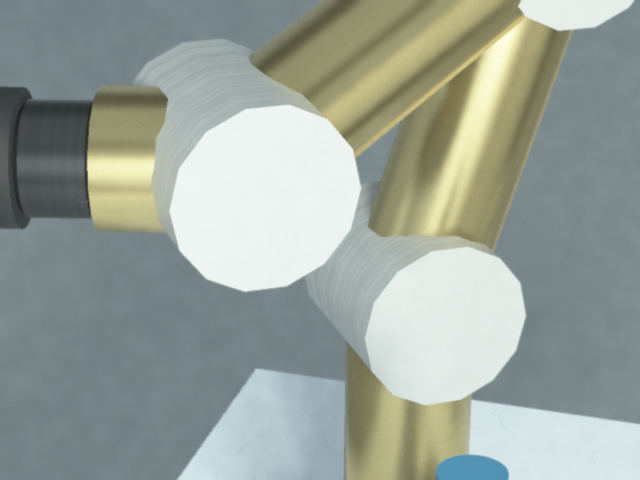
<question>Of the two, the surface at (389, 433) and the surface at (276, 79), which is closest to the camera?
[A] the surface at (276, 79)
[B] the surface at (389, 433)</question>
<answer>[A] the surface at (276, 79)</answer>
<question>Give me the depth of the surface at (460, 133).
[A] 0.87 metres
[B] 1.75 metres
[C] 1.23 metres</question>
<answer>[C] 1.23 metres</answer>
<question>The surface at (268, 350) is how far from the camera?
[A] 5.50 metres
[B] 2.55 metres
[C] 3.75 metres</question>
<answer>[C] 3.75 metres</answer>
